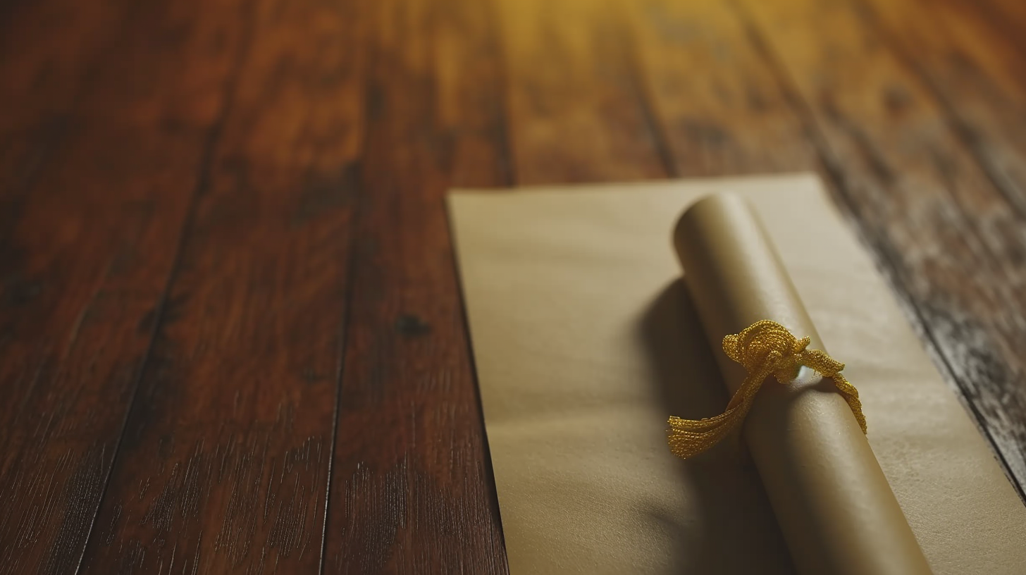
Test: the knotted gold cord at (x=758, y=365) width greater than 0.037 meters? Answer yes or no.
Yes
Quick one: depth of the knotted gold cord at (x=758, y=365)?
The camera is 0.612 meters from the knotted gold cord at (x=758, y=365).
